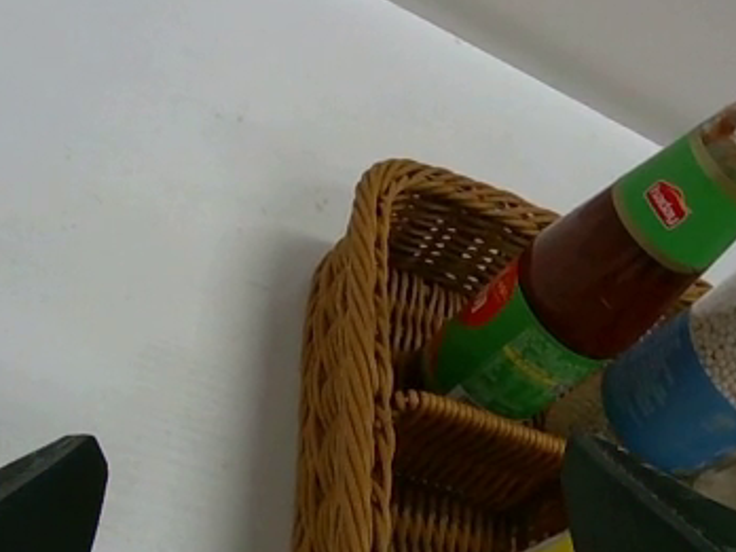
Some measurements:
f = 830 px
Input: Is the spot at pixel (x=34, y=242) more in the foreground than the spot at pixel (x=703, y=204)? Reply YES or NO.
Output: NO.
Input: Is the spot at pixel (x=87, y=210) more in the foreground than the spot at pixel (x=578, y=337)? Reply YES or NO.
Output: NO.
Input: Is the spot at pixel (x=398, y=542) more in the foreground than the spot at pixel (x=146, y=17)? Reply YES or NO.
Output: YES.
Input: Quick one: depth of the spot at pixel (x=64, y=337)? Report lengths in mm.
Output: Approx. 296 mm.
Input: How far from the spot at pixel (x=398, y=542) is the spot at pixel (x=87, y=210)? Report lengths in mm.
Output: Approx. 182 mm.
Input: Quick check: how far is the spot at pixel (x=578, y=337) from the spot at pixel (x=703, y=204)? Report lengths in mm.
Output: Approx. 62 mm.
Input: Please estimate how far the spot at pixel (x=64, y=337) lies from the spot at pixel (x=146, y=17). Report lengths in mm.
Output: Approx. 198 mm.
